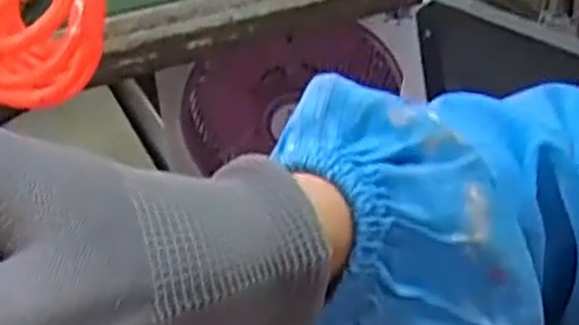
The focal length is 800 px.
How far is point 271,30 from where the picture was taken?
768mm

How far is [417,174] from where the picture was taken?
0.782ft

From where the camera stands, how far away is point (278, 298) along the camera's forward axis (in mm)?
207

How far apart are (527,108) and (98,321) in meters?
0.196

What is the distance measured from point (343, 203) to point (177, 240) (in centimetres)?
6.1

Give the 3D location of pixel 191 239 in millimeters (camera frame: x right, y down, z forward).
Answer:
(-23, 18, 189)

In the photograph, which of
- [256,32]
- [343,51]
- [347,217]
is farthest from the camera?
[343,51]

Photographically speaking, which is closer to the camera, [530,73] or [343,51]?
[530,73]

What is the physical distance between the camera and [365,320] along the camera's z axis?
24.5 cm

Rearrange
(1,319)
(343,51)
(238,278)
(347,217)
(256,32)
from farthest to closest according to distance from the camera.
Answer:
(343,51)
(256,32)
(347,217)
(238,278)
(1,319)

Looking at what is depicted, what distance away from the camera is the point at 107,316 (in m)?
0.173

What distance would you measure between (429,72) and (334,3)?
0.571 feet

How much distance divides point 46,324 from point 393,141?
11.8cm

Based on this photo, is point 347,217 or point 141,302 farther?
point 347,217

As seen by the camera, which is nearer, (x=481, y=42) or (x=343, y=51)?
(x=481, y=42)

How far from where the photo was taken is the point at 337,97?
0.250 metres

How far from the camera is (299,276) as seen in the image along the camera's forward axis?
0.206m

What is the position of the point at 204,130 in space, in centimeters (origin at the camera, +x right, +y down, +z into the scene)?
(-11.3, -4.2, 106.5)

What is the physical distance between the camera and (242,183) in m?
0.219

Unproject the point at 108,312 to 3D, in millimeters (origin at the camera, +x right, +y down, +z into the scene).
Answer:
(-40, 33, 173)

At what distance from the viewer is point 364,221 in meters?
0.232

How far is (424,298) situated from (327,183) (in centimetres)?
4.5
